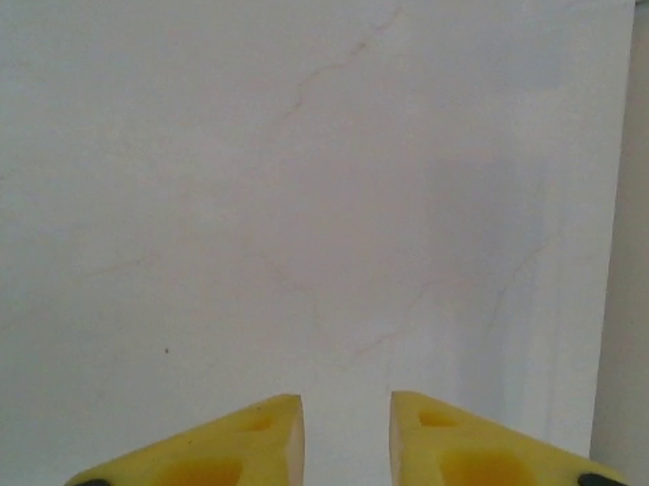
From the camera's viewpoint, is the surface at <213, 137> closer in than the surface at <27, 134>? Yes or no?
No
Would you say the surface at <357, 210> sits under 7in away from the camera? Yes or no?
No
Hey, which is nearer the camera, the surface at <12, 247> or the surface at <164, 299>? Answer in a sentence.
Weighing the surface at <12, 247> against the surface at <164, 299> for camera distance, the nearer is the surface at <12, 247>.
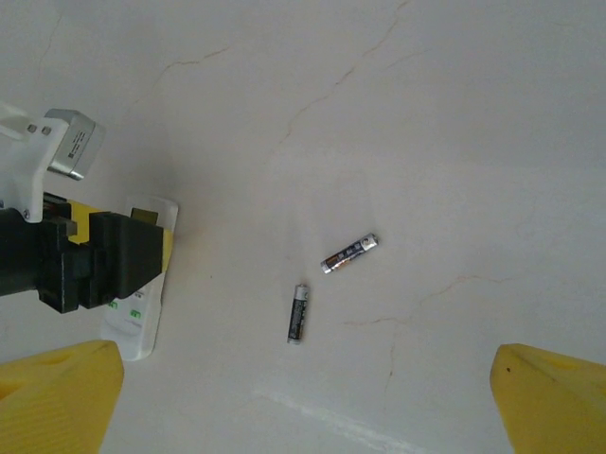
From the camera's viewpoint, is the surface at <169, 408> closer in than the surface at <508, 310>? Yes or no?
No
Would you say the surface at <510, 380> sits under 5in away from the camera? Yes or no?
Yes
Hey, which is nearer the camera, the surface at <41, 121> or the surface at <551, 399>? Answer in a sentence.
Weighing the surface at <41, 121> against the surface at <551, 399> for camera distance, the nearer is the surface at <551, 399>.
